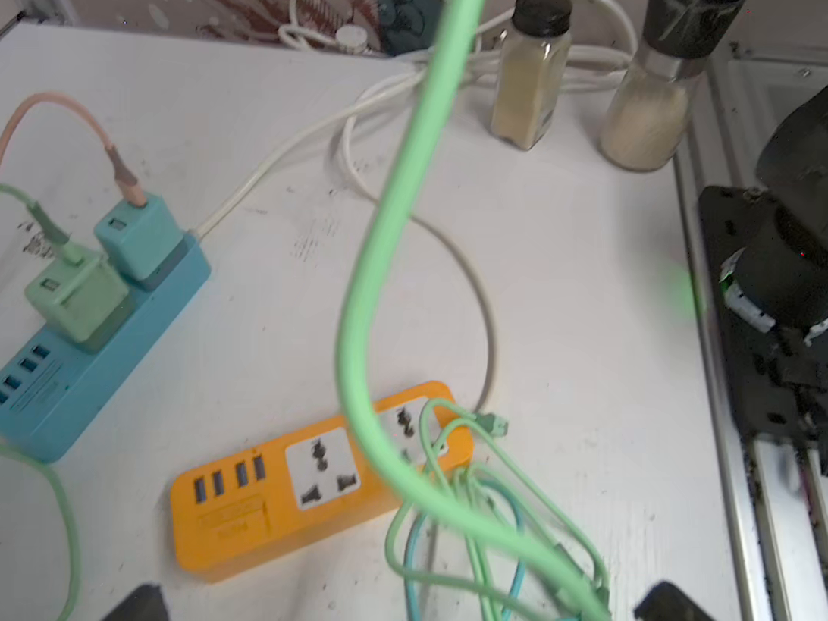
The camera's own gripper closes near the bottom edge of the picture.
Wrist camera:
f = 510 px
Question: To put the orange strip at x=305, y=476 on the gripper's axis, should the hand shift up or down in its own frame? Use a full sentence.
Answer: To aim directly at the orange strip at x=305, y=476, the end effector must shift, in its own frame, down.

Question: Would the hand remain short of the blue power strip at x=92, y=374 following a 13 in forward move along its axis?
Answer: No.

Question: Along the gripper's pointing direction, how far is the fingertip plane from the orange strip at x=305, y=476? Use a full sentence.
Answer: The gripper's remaining advance to be level with the orange strip at x=305, y=476 is 5.6 in.

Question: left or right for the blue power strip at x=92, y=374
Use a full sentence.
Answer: For alignment with the blue power strip at x=92, y=374, the direction of travel is left.

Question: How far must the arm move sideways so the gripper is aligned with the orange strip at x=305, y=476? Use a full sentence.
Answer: For the fingers to line up with the orange strip at x=305, y=476, the hand should shift 2.0 in left.

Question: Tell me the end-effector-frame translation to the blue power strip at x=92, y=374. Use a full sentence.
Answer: The TCP reaches the blue power strip at x=92, y=374 after a tool-frame translation of 7.3 in left, 3.2 in down and 7.8 in forward.

